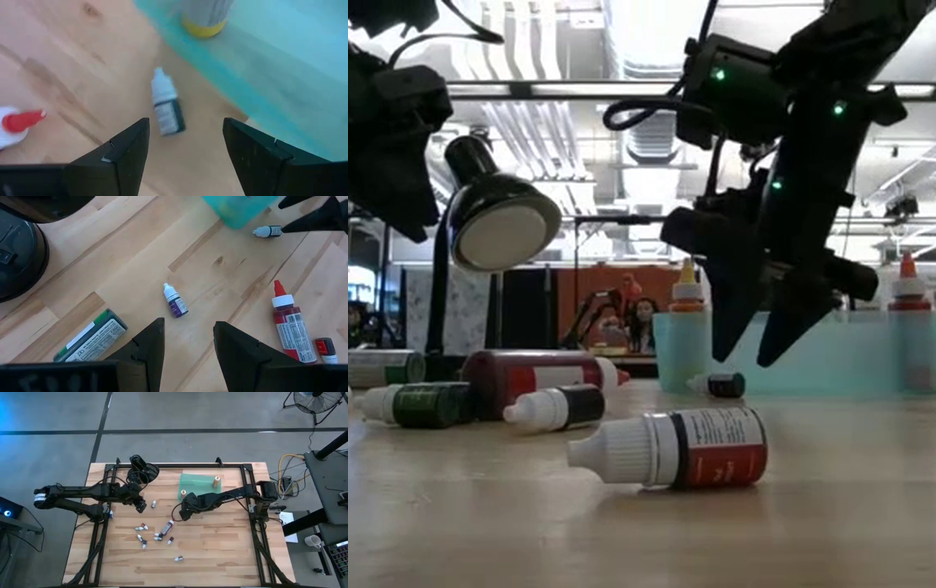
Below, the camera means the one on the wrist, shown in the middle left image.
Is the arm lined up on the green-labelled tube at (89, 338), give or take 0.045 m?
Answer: no
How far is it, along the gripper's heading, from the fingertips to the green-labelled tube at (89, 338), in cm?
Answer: 6.1 cm
